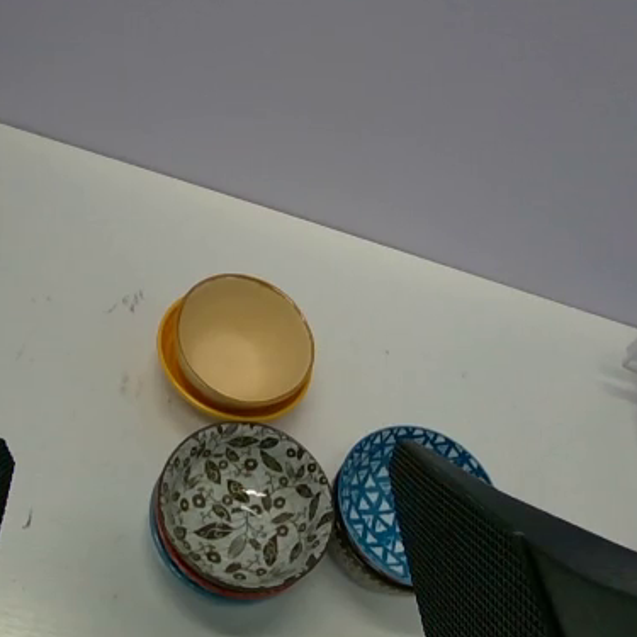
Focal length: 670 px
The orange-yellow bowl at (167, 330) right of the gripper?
no

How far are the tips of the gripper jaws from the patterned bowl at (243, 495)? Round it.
13 inches

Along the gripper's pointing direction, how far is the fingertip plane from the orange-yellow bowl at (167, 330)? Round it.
11 inches

